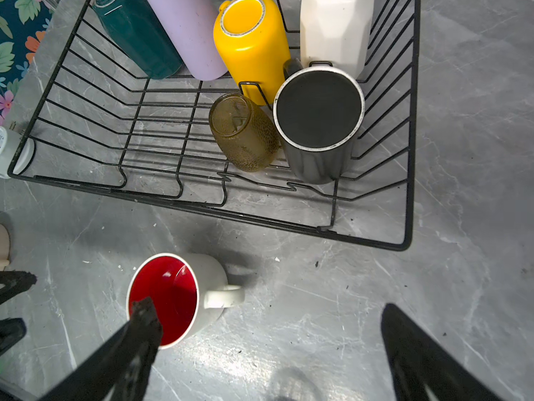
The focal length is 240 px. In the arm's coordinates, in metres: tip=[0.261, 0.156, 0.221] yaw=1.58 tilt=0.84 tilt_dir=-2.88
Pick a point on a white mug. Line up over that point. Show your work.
White mug: pixel (186, 285)
Where the gripper would land: (314, 283)
Offset right in the picture ≈ -0.166 m
Offset up in the picture ≈ -0.002 m
Picture right, in the arm's axes = (cos(yaw), sin(yaw)) = (cos(1.58), sin(1.58)) = (-0.009, 1.000)
Picture up, in the arm's axes = (-sin(yaw), cos(yaw)) = (-1.000, -0.009)
Move = offset right × picture right + offset up × picture up = -0.166 × (-0.009, 1.000) + (-0.002) × (-1.000, -0.009) = (0.003, -0.166) m
Target = tip + move = (0.261, 0.156) + (0.003, -0.166) = (0.264, -0.010) m
Length of the move = √(0.003² + (-0.166)²) = 0.166 m
Already lined up (within 0.02 m)? 0.166 ≥ 0.02, so no
